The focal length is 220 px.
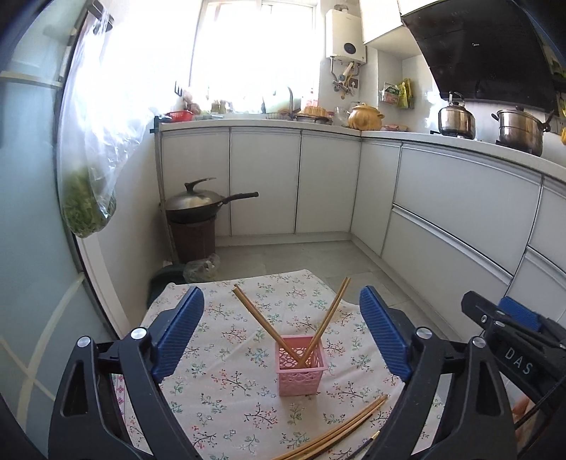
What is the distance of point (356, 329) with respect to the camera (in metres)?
0.475

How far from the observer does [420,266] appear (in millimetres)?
854

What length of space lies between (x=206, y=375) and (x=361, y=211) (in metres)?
1.286

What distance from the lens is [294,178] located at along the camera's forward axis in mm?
1288

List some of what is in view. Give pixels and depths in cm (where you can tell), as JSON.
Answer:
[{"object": "floral tablecloth", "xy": [226, 382], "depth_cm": 33.2}, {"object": "pink lattice holder", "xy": [300, 368]}, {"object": "white cabinets", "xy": [265, 181], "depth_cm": 126.0}, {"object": "lidded wok", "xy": [198, 204], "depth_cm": 93.3}]

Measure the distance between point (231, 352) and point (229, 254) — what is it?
0.944m

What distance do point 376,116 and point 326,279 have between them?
1.038 meters

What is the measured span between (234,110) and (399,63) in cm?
151.7

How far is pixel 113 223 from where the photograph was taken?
58.2cm

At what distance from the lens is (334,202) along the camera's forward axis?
1409 millimetres

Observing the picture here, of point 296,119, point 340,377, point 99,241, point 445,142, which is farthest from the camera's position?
point 296,119

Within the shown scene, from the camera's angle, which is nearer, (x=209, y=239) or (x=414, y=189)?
(x=414, y=189)

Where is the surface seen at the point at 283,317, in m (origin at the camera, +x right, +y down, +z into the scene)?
(0.001, 0.211, 0.504)

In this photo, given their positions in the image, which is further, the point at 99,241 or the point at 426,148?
the point at 426,148

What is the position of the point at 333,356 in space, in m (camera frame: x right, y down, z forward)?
(0.109, 0.268, 0.403)

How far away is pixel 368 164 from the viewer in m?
1.231

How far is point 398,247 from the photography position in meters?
1.013

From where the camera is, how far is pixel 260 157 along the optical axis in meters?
1.196
